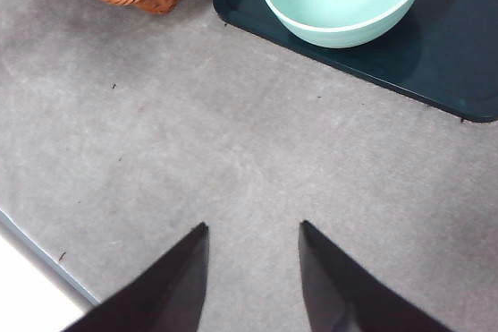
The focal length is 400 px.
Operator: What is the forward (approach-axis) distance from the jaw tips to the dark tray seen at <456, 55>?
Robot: Estimated 19.7 cm.
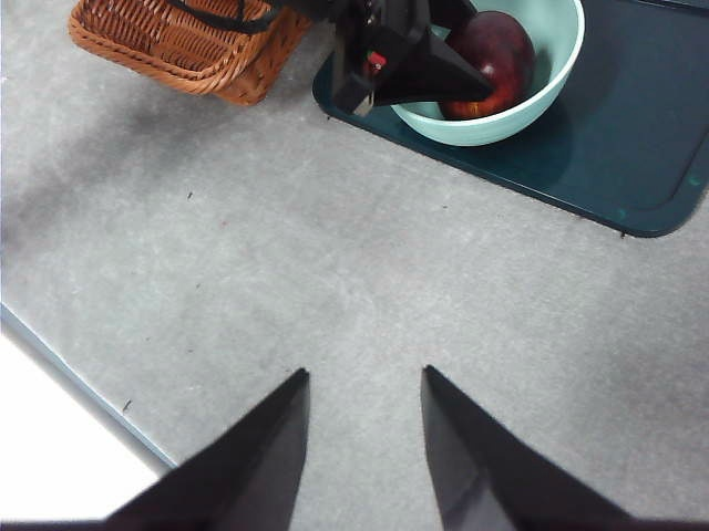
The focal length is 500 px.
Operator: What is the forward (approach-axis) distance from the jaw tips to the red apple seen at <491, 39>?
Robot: Estimated 19.8 cm.
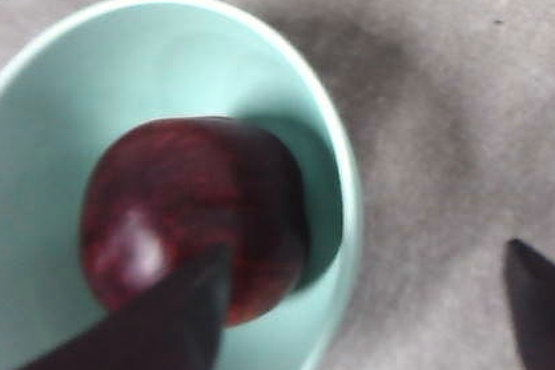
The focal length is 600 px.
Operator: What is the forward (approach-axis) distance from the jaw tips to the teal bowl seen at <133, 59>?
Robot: Estimated 6.6 cm.
